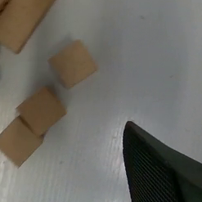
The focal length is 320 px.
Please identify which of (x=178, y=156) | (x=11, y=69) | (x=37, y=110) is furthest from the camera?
(x=11, y=69)

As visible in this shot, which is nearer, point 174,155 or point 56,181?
point 174,155

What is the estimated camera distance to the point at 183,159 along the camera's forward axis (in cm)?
10.2

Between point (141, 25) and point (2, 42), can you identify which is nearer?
point (2, 42)

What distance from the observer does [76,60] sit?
0.843 ft

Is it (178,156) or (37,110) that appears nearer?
(178,156)

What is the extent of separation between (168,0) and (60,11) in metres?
0.098

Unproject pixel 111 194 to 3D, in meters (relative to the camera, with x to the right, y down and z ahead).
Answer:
(0.009, 0.085, 0.295)

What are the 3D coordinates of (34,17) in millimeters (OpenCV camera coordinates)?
(-56, -71, 264)

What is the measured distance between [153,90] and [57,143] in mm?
98

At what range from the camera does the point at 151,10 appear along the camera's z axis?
29.2 centimetres

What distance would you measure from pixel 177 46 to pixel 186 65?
0.019m

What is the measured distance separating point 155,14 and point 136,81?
63mm

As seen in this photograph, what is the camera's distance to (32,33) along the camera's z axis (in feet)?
0.897

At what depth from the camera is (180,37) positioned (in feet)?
0.975

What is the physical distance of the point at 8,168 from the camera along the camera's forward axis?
280 millimetres

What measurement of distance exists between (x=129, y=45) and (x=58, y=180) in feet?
0.448

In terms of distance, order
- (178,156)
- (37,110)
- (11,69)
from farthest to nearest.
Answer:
(11,69) → (37,110) → (178,156)

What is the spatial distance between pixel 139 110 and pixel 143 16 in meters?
0.084

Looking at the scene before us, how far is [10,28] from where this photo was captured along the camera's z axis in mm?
261

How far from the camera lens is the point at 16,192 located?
28.2cm

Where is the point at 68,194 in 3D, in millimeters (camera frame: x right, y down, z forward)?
(-30, 84, 289)

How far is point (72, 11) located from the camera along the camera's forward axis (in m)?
0.282
